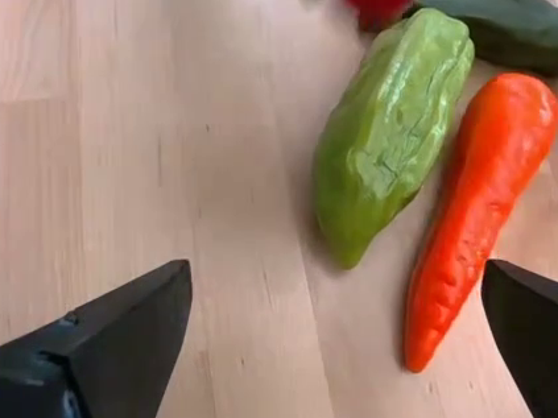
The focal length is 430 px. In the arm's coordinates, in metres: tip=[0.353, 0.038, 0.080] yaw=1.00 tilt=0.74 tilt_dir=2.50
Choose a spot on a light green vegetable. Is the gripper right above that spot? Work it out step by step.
Light green vegetable: at (383, 136)
Spot straight below the gripper: (306, 329)
Offset right in the image: about 0.027 m
Offset up in the image: about 0.069 m
Image right, in the arm's axes = (cos(yaw), sin(yaw)) = (cos(1.00), sin(1.00)) = (0.540, 0.841)
Image up, in the arm's axes = (-sin(yaw), cos(yaw)) = (-0.841, 0.540)
Move = offset right * image right + offset up * image up = 0.027 * (0.540, 0.841) + 0.069 * (-0.841, 0.540) = (-0.043, 0.060) m
Goal = tip + move = (0.353, 0.038) + (-0.043, 0.060) = (0.310, 0.098) m
Length of the move = sqrt((-0.043)^2 + 0.060^2) = 0.074 m
Lined up (within 0.02 m)? 0.074 >= 0.02, so no
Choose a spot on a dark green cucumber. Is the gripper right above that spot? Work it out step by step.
Dark green cucumber: at (532, 36)
Spot straight below the gripper: (306, 329)
Offset right in the image: about 0.115 m
Offset up in the image: about 0.144 m
Image right, in the arm's axes = (cos(yaw), sin(yaw)) = (cos(1.00), sin(1.00)) = (0.540, 0.841)
Image up, in the arm's axes = (-sin(yaw), cos(yaw)) = (-0.841, 0.540)
Move = offset right * image right + offset up * image up = 0.115 * (0.540, 0.841) + 0.144 * (-0.841, 0.540) = (-0.059, 0.174) m
Goal = tip + move = (0.353, 0.038) + (-0.059, 0.174) = (0.294, 0.212) m
Length of the move = sqrt((-0.059)^2 + 0.174^2) = 0.184 m
Lined up (within 0.02 m)? 0.184 >= 0.02, so no
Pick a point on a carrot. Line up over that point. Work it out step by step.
Carrot: at (512, 116)
Spot straight below the gripper: (306, 329)
Offset right in the image: about 0.089 m
Offset up in the image: about 0.088 m
Image right, in the arm's axes = (cos(yaw), sin(yaw)) = (cos(1.00), sin(1.00)) = (0.540, 0.841)
Image up, in the arm's axes = (-sin(yaw), cos(yaw)) = (-0.841, 0.540)
Move = offset right * image right + offset up * image up = 0.089 * (0.540, 0.841) + 0.088 * (-0.841, 0.540) = (-0.026, 0.122) m
Goal = tip + move = (0.353, 0.038) + (-0.026, 0.122) = (0.327, 0.160) m
Length of the move = sqrt((-0.026)^2 + 0.122^2) = 0.125 m
Lined up to begin with (within 0.02 m)? 0.125 >= 0.02, so no
